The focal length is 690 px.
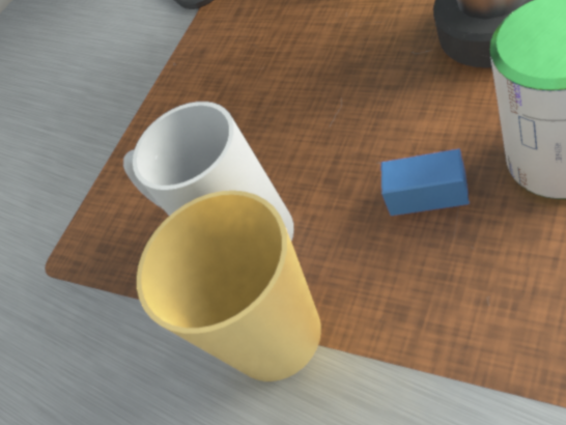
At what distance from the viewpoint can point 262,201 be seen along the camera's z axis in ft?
1.281

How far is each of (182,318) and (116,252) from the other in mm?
162

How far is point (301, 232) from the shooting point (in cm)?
50.1

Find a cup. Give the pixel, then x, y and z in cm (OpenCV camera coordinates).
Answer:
(224, 278), at (-3.8, 4.3, 45.1)

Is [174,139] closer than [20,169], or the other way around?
[174,139]

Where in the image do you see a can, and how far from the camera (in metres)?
(560, 93), 0.363 metres

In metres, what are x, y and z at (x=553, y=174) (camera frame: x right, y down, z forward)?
(0.165, -0.023, 0.421)

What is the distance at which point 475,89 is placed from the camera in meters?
0.520

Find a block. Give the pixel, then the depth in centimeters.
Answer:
(424, 182), 45.1 centimeters

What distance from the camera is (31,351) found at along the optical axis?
0.526 m

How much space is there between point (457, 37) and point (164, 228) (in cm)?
26.6

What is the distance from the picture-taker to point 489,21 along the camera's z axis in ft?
1.659

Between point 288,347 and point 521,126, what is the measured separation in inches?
7.41

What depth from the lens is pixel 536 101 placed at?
0.374 meters

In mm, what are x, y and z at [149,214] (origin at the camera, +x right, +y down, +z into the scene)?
(-109, 1, 565)

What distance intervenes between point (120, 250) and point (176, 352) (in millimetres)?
114

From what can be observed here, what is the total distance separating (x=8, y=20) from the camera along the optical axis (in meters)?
0.834

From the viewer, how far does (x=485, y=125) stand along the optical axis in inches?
19.59
